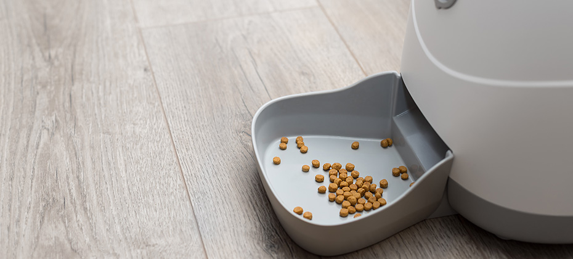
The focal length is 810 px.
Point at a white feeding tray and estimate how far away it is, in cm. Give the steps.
Position in the image: (333, 146)
Edge pixels: (259, 164), (451, 157)
Size in the image = √((451 − 259)² + (164 − 157)²) = 192 px
Real size ≈ 17.0 cm
Depth = focal length × real size ÷ size in the image = 810 × 17.0 ÷ 192 = 71.7 cm
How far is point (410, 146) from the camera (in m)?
0.695
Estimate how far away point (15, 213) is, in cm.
69.8
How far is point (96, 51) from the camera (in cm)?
89.6
